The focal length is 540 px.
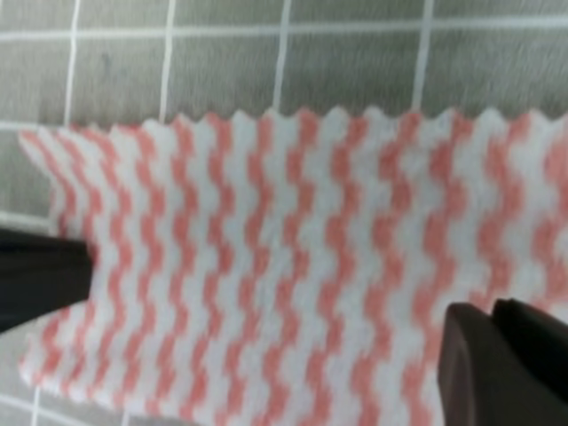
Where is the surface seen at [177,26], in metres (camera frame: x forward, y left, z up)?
(0.201, 0.036, 0.075)

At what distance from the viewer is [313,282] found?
0.579 ft

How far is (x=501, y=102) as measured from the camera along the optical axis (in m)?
0.156

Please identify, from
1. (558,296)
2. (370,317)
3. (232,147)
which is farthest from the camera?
(232,147)

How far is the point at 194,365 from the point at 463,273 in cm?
9.7

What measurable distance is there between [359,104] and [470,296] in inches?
2.68

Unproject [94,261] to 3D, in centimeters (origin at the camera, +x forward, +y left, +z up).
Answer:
(21.3, 7.1, -1.3)

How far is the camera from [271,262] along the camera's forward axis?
182 millimetres

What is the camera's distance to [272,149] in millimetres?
183

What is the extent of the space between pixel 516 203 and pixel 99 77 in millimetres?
160

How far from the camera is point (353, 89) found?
6.84 inches

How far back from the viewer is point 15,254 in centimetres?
17.7

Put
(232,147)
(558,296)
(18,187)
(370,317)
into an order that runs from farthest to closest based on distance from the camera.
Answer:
(18,187)
(232,147)
(370,317)
(558,296)

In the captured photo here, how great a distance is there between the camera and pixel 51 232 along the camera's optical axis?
22.4 centimetres

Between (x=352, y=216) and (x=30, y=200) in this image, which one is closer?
(x=352, y=216)

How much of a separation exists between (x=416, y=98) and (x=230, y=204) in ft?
0.232

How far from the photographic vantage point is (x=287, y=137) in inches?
7.13

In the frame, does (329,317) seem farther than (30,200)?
No

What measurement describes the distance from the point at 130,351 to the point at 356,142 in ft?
0.373

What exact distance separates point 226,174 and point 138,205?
1.55 inches

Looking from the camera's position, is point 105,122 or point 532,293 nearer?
point 532,293

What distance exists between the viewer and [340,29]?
176mm

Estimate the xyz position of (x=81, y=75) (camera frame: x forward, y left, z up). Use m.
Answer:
(0.220, 0.078, 0.062)
